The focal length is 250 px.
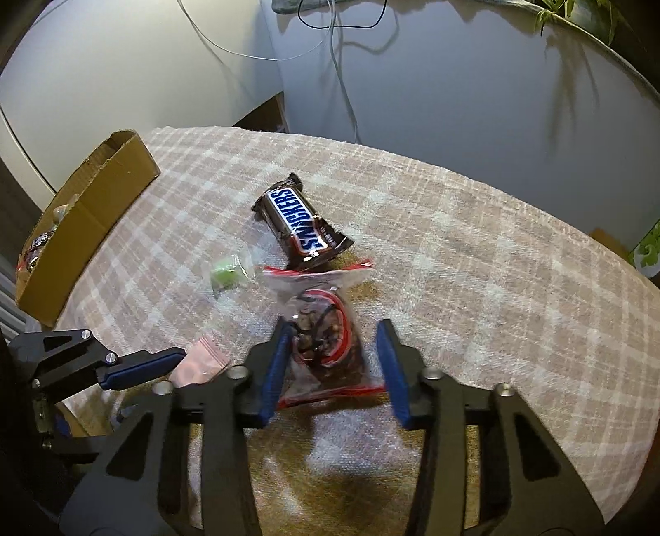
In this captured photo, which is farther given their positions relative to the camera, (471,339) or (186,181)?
(186,181)

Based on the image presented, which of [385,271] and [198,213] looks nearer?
[385,271]

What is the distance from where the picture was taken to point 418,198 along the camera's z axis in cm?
16.8

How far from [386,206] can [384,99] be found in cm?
49.2

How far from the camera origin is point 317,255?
140 mm

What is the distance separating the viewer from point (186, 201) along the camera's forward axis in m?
0.204

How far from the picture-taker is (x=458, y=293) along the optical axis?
130mm

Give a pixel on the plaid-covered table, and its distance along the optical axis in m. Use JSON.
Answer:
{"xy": [494, 288], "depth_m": 0.127}

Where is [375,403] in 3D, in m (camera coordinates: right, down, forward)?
(0.021, 0.069, 0.108)

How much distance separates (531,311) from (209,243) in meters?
0.221

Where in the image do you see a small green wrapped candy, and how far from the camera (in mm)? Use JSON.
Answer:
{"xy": [224, 274], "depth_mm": 147}

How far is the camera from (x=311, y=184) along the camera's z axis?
18.8 cm

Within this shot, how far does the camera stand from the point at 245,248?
16.6 cm

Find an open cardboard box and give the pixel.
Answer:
(95,214)

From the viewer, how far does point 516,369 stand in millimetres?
101

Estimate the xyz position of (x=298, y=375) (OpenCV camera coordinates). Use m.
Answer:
(-0.013, 0.047, 0.097)

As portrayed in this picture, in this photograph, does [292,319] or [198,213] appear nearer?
[292,319]

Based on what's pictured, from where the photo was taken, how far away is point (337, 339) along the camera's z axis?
0.302ft

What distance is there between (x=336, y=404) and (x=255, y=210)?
0.137 m

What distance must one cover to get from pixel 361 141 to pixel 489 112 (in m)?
0.362
